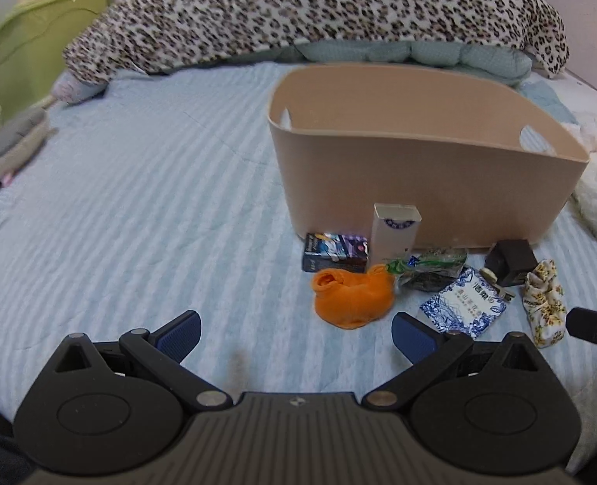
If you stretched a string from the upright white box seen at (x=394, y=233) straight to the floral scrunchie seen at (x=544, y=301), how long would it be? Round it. 15 cm
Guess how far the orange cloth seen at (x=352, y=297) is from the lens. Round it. 19 cm
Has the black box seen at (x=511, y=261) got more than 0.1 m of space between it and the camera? yes
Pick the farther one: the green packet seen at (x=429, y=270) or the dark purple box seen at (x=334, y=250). the dark purple box
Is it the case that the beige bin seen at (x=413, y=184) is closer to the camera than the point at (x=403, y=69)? yes
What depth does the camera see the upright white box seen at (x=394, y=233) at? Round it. 20 cm
